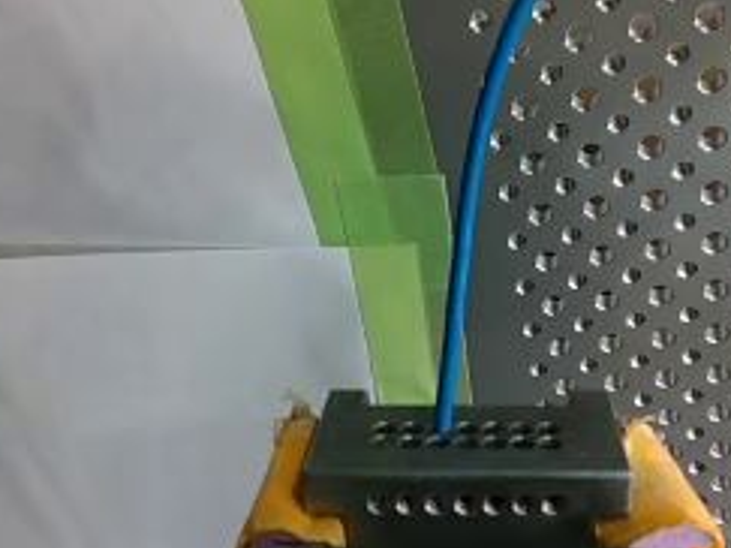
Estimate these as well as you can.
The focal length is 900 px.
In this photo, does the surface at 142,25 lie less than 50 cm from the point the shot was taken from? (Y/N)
Y
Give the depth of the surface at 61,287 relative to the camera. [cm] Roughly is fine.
39 cm
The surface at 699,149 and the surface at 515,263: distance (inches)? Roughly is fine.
3 in
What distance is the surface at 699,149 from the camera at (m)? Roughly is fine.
0.30 m
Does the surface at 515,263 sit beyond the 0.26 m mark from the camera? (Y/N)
Y
